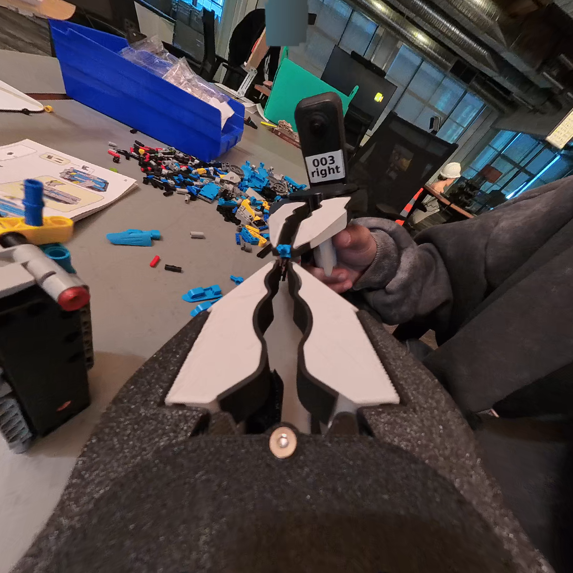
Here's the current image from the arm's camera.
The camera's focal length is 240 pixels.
**Question:** Can you tell me which is farther away, point <60, 46> or the counter at <130, 297>?
**Answer:** Point <60, 46>.

**Question:** Estimate the distance from the camera to point <436, 2>. (in inches)
**Answer:** About 142.3 inches.

**Question:** point <382, 138> further than 20 inches from cam
**Answer:** Yes.

